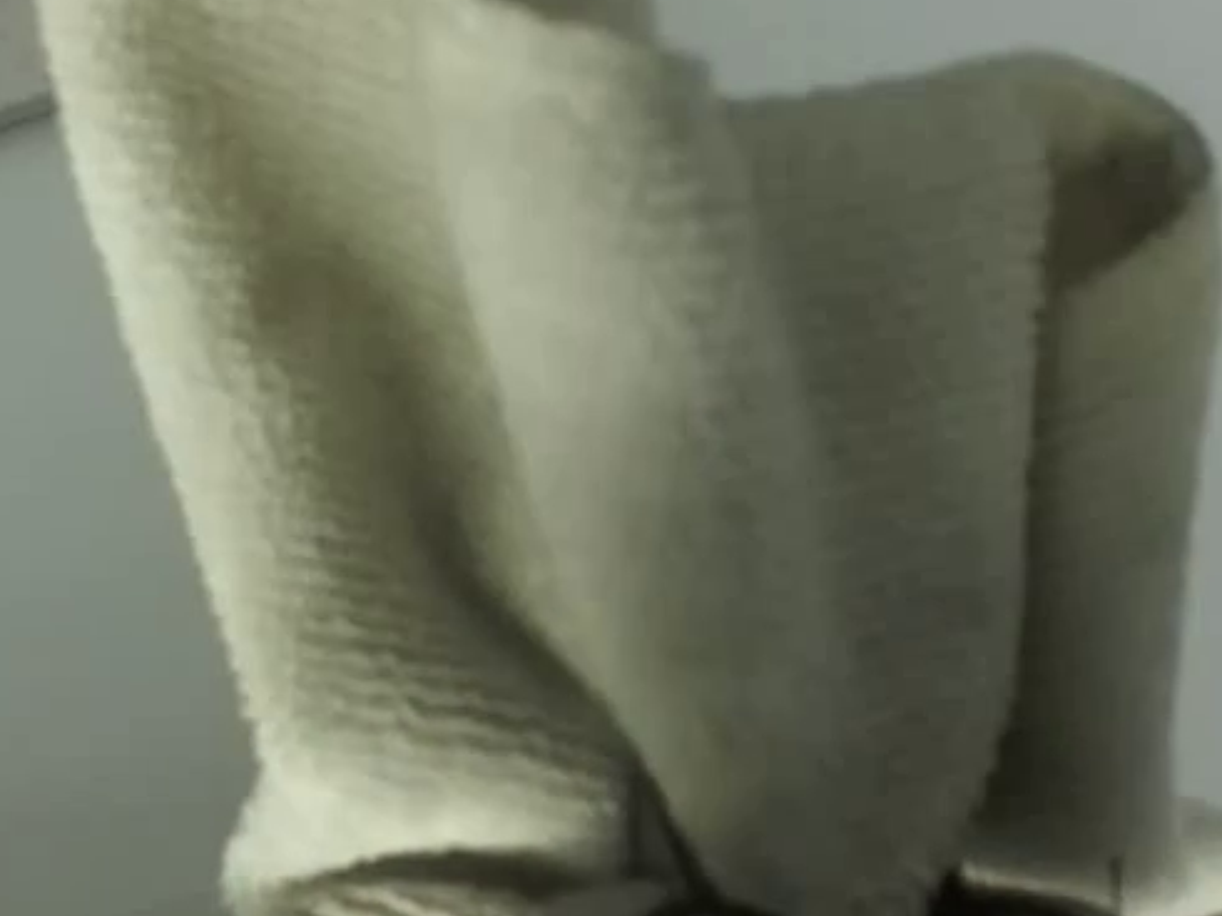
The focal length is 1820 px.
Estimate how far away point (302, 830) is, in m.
0.157
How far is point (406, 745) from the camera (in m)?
0.152
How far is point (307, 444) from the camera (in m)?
0.153
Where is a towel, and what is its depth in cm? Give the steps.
Pixel: (678, 389)
Edges: (151, 421), (1216, 310)
Apparent span = √((1216 − 151)² + (421 − 310)²) = 1071 px
True span ≈ 8.7 cm
Depth = focal length × true span / apparent span = 1820 × 8.7 / 1071 = 14.8 cm
